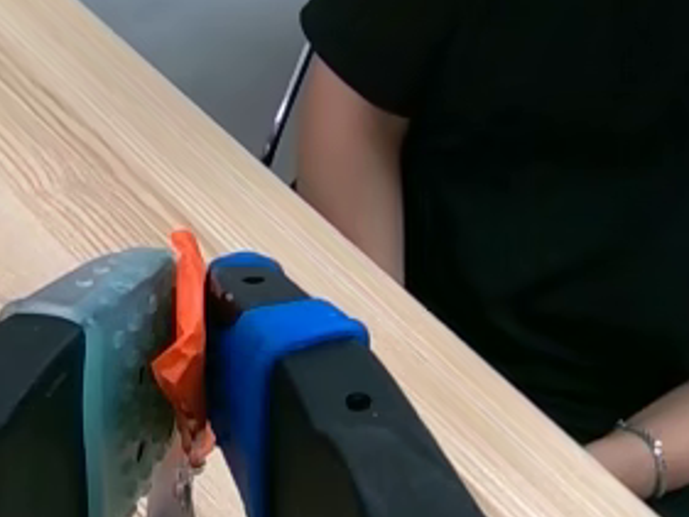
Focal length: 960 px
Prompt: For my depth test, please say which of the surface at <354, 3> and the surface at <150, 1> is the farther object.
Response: Looks like the surface at <150, 1>.

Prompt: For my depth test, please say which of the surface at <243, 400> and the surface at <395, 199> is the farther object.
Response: Looks like the surface at <395, 199>.

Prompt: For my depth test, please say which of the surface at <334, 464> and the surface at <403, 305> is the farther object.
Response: Looks like the surface at <403, 305>.

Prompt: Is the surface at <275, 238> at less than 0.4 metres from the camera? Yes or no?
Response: no

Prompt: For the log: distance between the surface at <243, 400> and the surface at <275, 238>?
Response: Approximately 0.487 metres.

